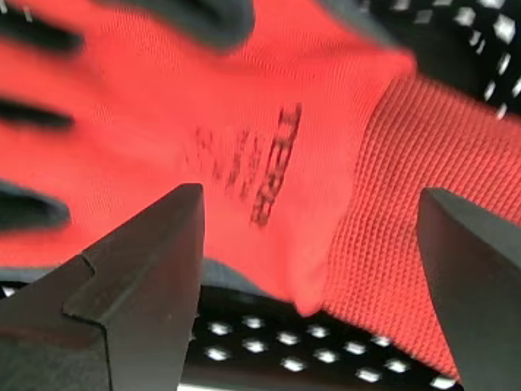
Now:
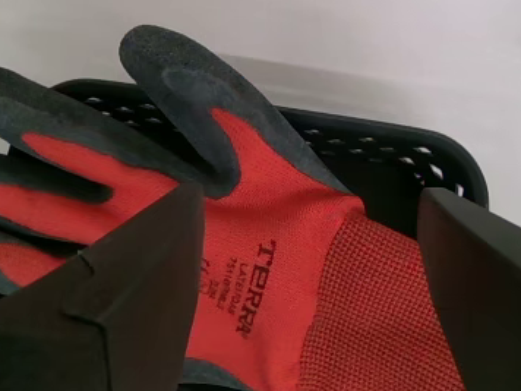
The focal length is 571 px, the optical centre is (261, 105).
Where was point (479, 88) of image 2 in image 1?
out of view
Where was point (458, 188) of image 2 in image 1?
out of view
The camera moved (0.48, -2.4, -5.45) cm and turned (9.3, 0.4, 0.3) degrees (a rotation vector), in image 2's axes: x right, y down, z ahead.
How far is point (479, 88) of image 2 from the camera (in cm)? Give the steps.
Match in image 1: out of view, so can't triangulate
Depth by eye ≈ 30.5 cm
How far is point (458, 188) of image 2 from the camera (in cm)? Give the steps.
Match in image 1: out of view, so can't triangulate
Depth by eye ≈ 23.8 cm
